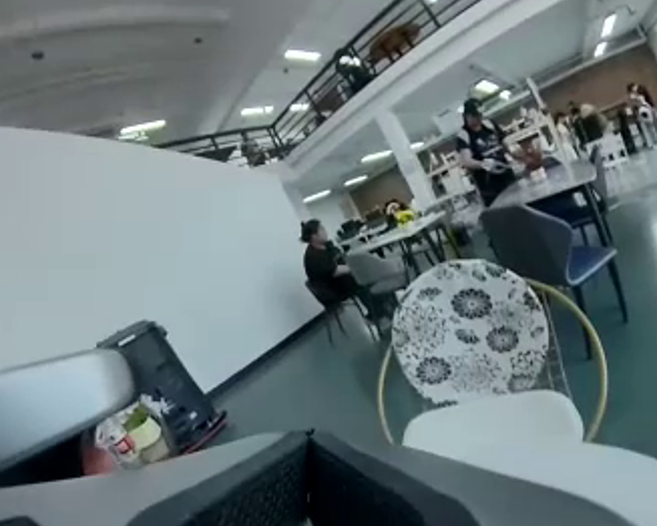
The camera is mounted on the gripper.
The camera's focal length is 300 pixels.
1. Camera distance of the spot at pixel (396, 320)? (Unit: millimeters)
I'd say 818 mm.
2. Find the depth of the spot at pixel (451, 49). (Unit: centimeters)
I'd estimate 341.7 cm.
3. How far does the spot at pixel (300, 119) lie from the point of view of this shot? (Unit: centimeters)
553.2 cm from the camera.
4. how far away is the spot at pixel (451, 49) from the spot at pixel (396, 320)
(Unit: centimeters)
roughly 417.7 cm
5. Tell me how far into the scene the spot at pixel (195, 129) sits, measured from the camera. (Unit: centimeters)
Looks like 670.0 cm.
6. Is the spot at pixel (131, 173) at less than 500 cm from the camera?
yes
